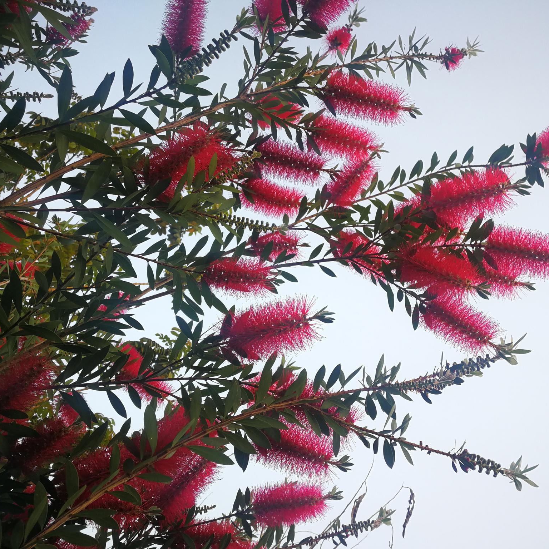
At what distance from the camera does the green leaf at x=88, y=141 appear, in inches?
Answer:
18.8
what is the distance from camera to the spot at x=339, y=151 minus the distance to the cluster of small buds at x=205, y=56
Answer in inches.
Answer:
6.1
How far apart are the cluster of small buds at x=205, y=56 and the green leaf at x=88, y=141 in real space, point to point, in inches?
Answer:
7.4
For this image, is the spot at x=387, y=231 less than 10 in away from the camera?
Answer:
no
